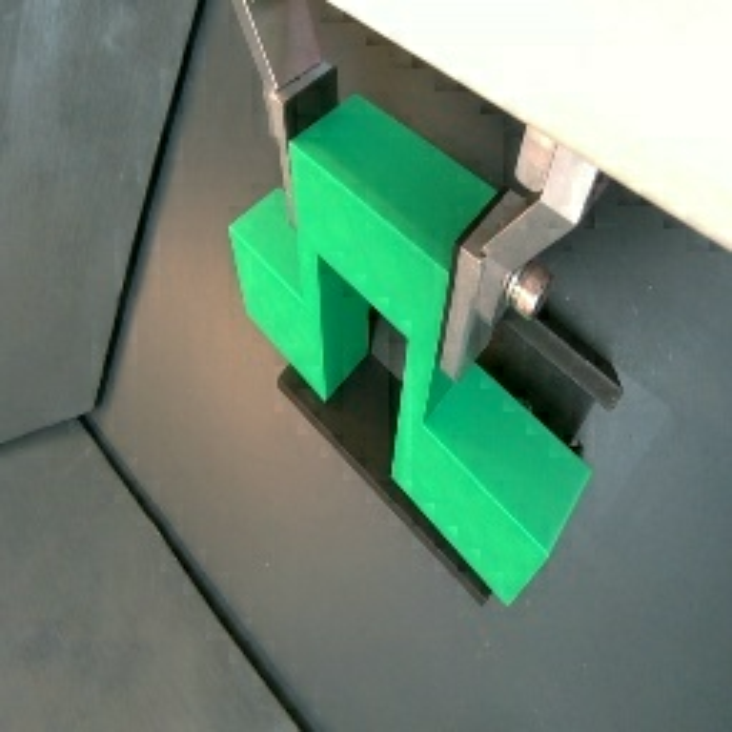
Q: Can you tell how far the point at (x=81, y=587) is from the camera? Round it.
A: 0.30m
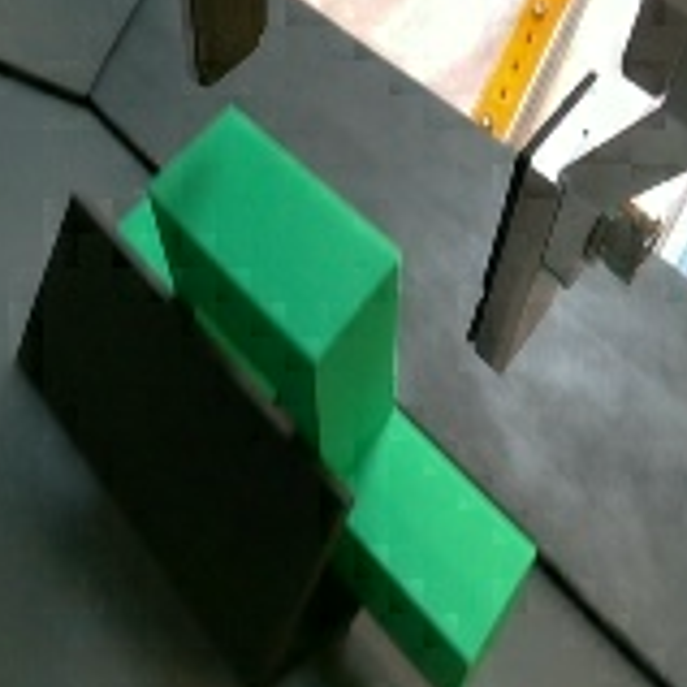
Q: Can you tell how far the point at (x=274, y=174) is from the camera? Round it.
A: 0.17m
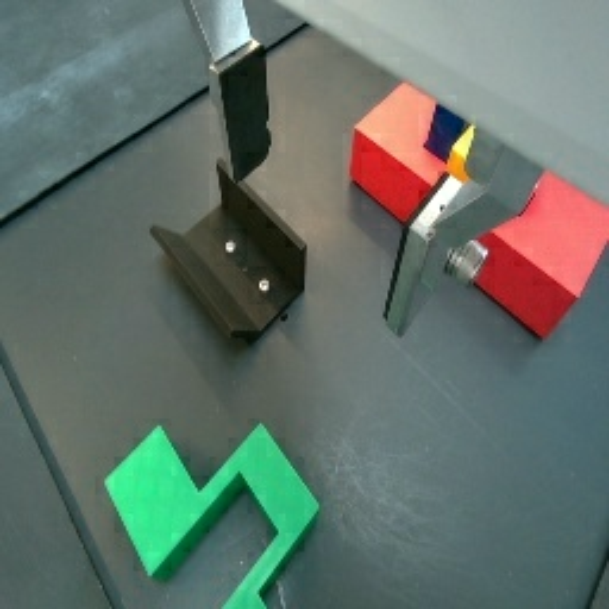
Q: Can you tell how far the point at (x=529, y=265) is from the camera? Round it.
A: 0.31m
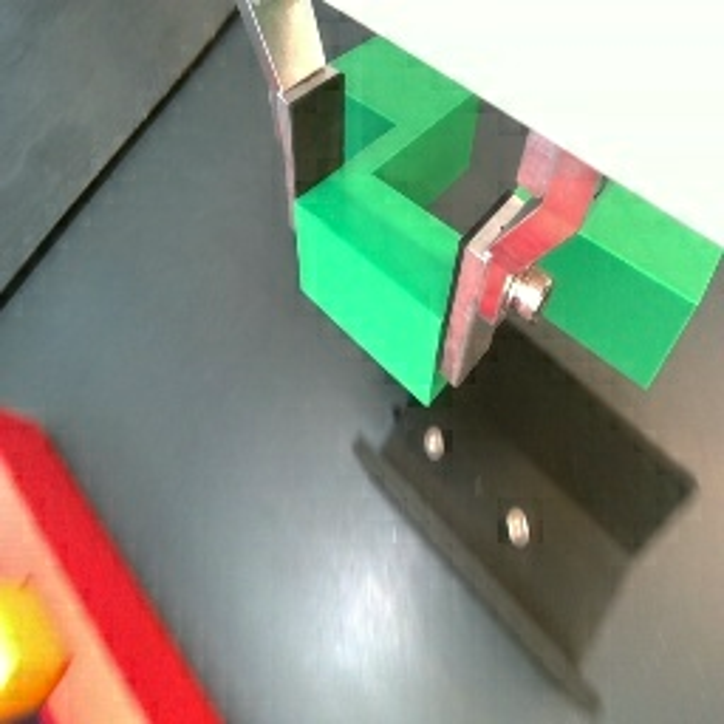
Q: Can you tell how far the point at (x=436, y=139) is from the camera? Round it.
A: 0.19m
